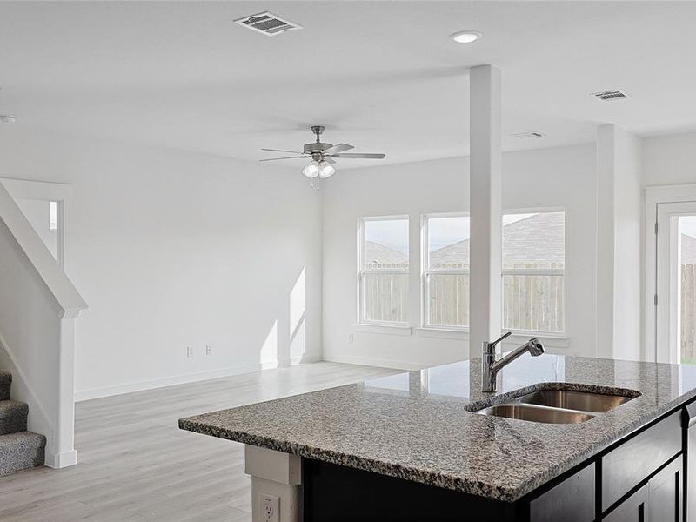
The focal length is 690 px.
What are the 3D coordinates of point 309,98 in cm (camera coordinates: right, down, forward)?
(-30, -126, 538)

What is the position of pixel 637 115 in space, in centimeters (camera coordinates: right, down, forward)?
(248, -125, 588)

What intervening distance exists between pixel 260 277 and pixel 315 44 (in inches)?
198

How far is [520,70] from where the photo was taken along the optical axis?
14.9ft

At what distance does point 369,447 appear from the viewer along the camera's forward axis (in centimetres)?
175

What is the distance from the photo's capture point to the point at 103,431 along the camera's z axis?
18.2 ft

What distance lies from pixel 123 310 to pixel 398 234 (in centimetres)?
360

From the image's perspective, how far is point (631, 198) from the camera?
6.67 metres

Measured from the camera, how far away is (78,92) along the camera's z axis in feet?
17.0

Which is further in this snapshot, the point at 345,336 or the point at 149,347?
the point at 345,336

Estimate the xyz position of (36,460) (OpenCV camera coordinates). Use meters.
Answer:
(-2.03, 1.30, 4.57)

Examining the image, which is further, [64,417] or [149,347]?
[149,347]

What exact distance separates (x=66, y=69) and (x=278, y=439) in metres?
3.62

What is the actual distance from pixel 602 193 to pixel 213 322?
178 inches

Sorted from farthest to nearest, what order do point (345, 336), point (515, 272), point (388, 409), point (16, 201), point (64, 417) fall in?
point (345, 336)
point (515, 272)
point (16, 201)
point (64, 417)
point (388, 409)

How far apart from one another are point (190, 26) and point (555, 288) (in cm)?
526

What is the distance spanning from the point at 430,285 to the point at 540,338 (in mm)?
1632

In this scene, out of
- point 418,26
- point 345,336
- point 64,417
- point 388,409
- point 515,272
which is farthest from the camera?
point 345,336

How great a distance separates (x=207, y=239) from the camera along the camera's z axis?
811 centimetres

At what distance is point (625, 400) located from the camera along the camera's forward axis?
8.46 ft

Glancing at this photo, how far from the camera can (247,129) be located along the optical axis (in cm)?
660

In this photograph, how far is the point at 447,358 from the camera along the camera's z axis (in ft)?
27.8

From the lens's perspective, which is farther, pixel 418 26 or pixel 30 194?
pixel 30 194
